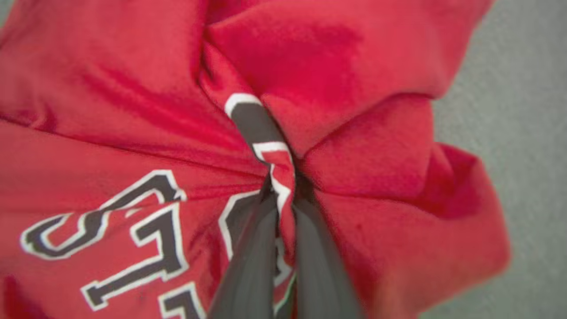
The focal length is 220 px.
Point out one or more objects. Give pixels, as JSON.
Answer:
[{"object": "garment", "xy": [132, 111]}]

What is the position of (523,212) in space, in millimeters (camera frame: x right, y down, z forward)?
(130, 30, 110)

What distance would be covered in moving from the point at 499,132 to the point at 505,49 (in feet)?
0.143

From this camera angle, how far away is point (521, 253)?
0.362 ft

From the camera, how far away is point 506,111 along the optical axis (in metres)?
0.106

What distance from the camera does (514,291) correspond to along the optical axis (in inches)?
4.38

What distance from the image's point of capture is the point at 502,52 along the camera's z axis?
0.344 ft

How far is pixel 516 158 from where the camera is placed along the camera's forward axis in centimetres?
10.7

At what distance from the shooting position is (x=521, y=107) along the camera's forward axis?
10.8cm

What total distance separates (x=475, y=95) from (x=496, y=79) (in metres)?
0.017

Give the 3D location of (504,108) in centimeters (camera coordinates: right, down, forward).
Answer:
(11.3, -2.4, 10.5)

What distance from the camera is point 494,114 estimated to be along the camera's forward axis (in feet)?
0.342

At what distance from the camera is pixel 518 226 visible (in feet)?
0.359

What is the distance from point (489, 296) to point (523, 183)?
6.3 centimetres
